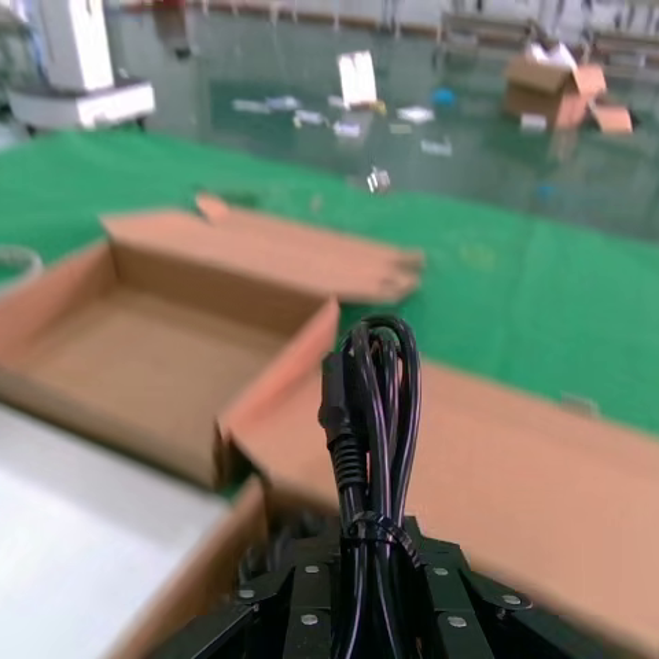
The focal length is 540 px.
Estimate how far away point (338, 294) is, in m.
0.47
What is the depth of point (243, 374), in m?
0.45
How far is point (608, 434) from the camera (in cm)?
41.3
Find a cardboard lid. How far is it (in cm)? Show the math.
Location: (319, 267)
Edges: (125, 214), (416, 286)
Span in the image = √((416 − 125)² + (286 − 214)²) = 300 px
True span ≈ 32.5 cm
Depth = focal length × true span / span in the image = 540 × 32.5 / 300 = 58.5 cm
